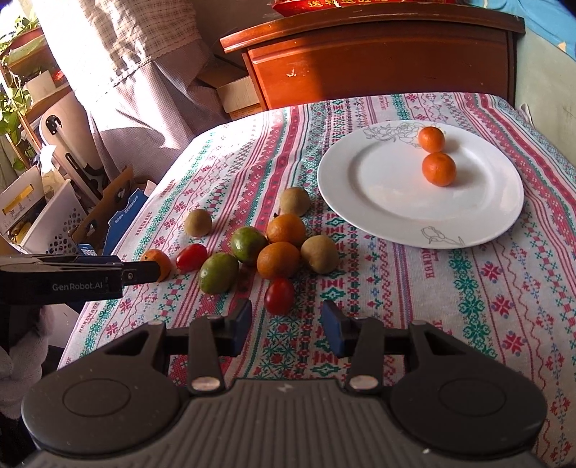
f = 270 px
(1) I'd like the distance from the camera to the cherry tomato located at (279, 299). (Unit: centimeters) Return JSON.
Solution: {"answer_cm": 17.4}
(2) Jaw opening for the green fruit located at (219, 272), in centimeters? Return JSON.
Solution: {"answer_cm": 3.0}
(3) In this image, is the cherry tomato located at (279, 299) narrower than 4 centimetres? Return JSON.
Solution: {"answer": true}
